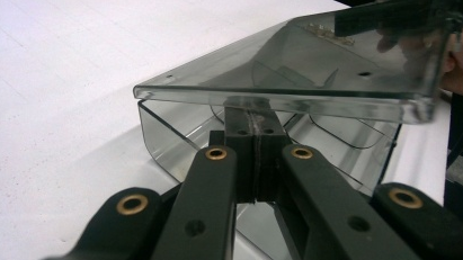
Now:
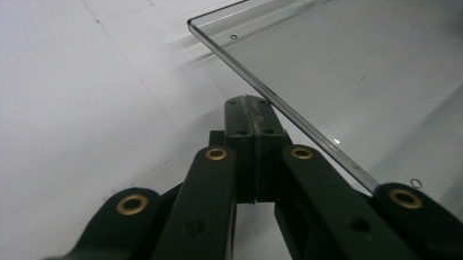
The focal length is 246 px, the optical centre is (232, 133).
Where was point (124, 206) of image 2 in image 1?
on the gripper
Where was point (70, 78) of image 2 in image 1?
out of view
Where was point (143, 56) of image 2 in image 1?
[10, 70]
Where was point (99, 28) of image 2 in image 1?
out of view
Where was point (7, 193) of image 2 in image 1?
out of view
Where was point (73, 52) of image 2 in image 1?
out of view
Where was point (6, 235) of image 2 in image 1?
out of view
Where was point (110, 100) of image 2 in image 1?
out of view
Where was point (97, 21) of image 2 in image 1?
out of view
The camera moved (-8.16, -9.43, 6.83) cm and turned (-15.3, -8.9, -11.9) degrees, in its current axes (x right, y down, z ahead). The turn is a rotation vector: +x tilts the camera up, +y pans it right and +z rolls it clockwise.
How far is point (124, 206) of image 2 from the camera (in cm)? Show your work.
In image 1: it moves with the camera, so can't triangulate
Estimated depth: about 6.0 cm
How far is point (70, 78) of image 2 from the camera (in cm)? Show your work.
In image 1: out of view, so can't triangulate
Estimated depth: about 11.1 cm
